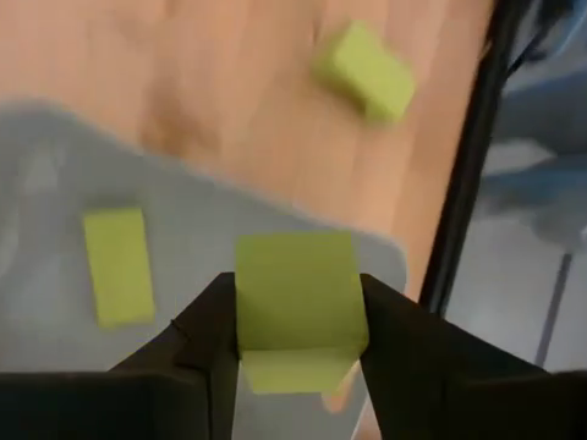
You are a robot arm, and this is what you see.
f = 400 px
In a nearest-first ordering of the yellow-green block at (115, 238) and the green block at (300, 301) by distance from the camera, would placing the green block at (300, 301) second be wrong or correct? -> wrong
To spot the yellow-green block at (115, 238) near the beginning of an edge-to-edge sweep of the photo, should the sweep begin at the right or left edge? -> left
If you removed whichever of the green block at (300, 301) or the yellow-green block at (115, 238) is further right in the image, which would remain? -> the yellow-green block
